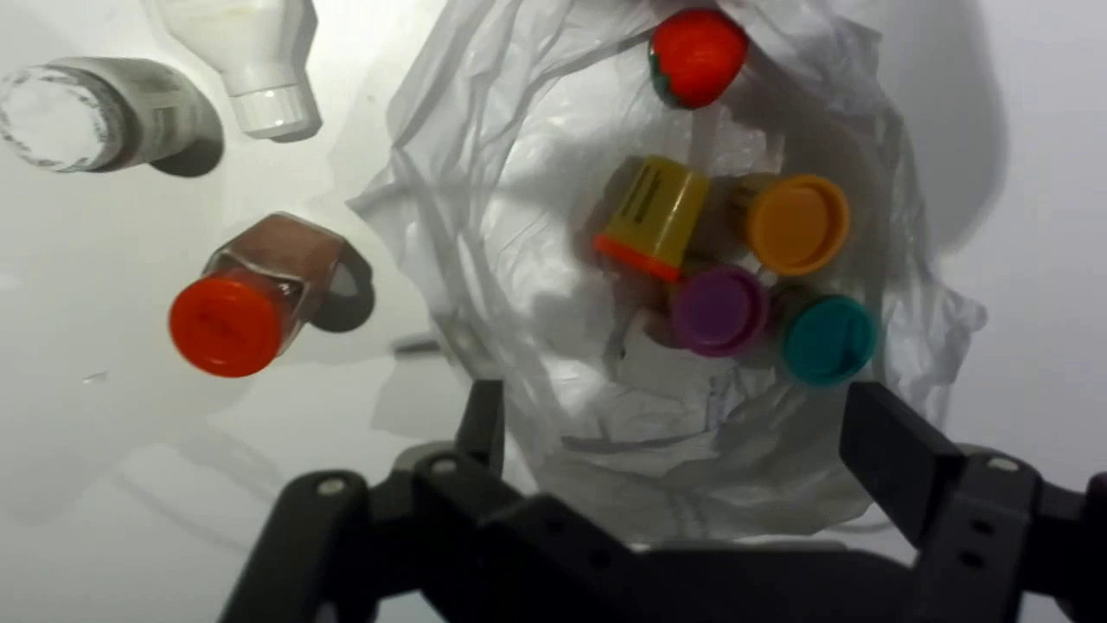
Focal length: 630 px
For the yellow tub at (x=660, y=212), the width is 4.2cm.
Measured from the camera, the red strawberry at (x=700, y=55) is 30.1cm away.
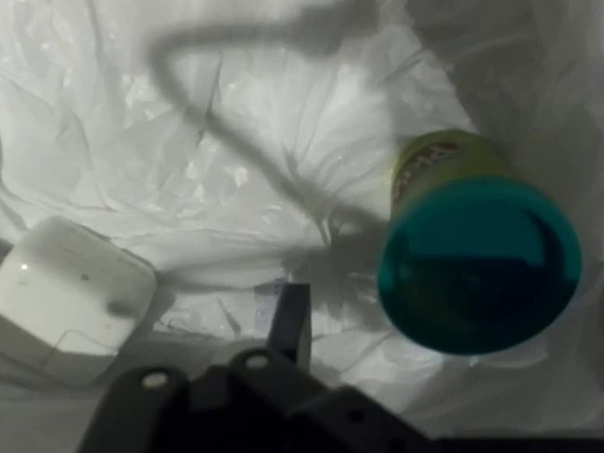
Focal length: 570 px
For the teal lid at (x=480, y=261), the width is 5.0cm.
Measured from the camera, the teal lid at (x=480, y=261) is 14.8cm away.
